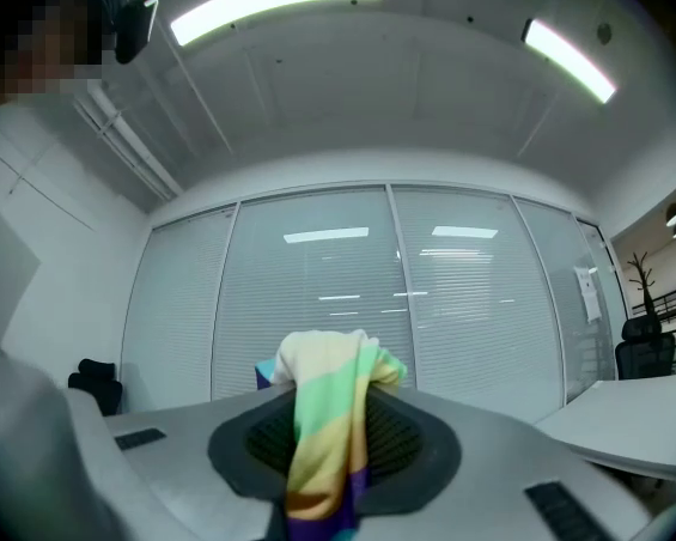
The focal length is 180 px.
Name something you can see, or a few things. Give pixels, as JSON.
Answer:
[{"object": "clothing", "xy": [322, 431]}]

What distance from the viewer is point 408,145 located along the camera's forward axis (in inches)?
53.09

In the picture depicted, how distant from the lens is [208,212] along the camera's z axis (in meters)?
1.244

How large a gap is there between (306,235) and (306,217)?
0.137 meters

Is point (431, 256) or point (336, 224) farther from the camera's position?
point (336, 224)

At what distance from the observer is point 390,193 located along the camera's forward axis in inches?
43.89

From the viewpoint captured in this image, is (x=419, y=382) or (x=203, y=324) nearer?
(x=419, y=382)

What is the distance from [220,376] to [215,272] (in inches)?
24.42

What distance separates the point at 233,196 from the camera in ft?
4.182

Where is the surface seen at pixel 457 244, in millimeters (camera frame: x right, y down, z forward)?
(696, -162, 944)

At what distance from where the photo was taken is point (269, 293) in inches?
36.46

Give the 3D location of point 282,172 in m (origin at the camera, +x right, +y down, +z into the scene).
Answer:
(-0.426, -0.764, 1.309)

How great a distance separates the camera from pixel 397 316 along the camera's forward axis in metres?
0.819

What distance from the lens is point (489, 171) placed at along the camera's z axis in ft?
3.945

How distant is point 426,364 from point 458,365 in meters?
0.170

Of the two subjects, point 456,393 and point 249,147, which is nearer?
point 456,393

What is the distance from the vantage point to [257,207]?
1190 millimetres

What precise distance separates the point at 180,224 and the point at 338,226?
136.4 cm
